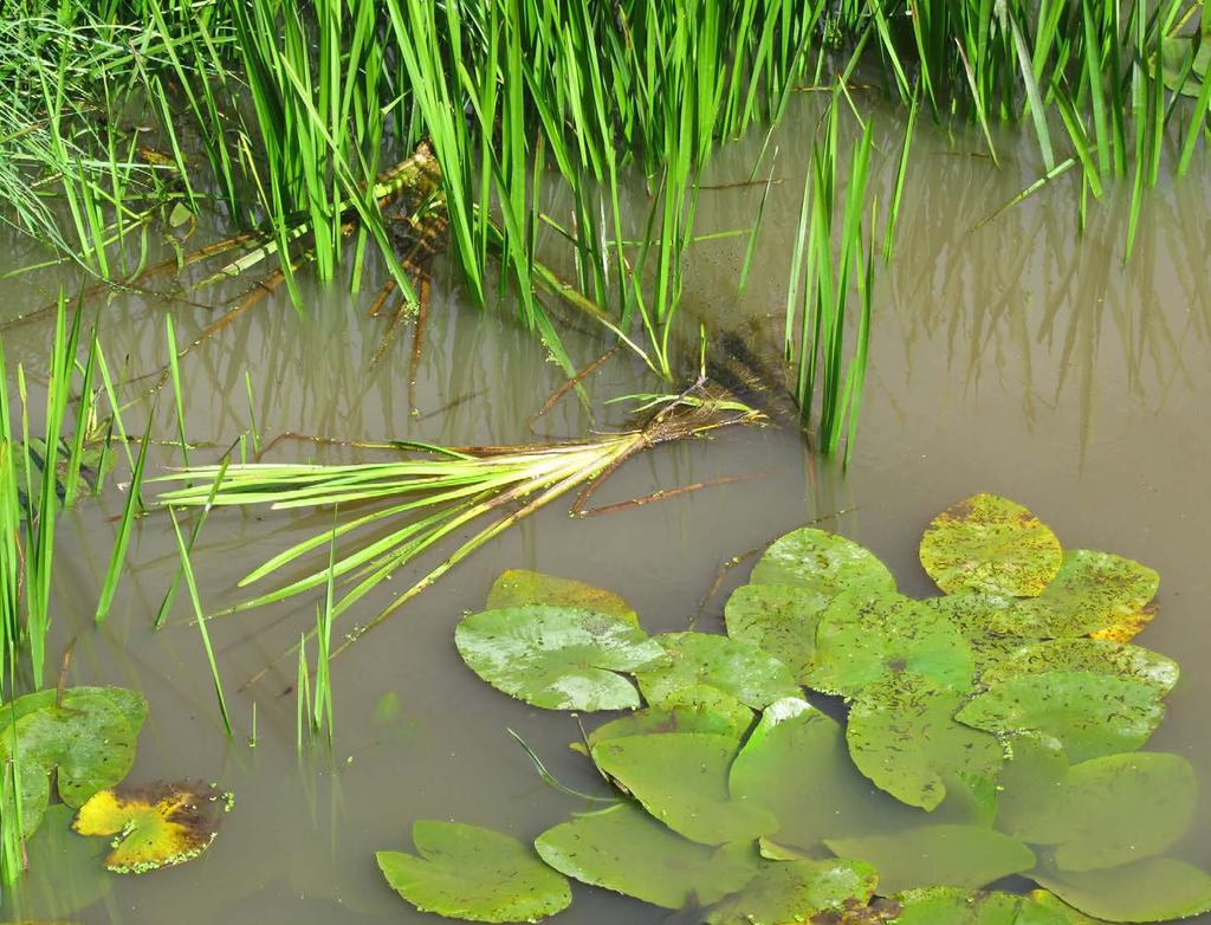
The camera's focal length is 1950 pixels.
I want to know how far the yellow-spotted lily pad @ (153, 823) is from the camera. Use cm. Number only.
227.3
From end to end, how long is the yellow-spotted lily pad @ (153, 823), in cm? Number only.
18.0
